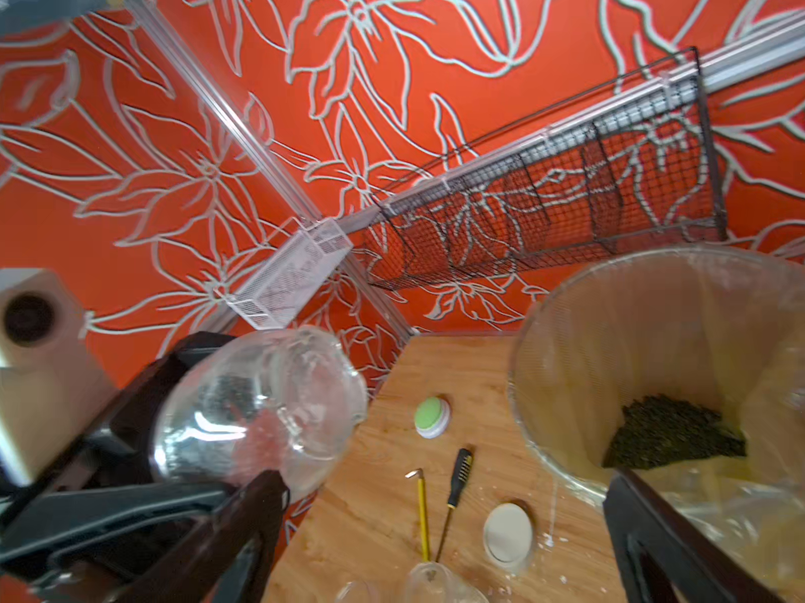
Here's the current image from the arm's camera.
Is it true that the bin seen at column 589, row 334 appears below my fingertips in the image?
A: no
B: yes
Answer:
A: no
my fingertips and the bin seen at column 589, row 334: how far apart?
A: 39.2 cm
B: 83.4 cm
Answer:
A: 39.2 cm
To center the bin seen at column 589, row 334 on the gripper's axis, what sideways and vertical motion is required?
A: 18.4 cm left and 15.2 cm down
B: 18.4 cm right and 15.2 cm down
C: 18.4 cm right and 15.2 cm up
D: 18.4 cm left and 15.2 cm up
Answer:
B: 18.4 cm right and 15.2 cm down
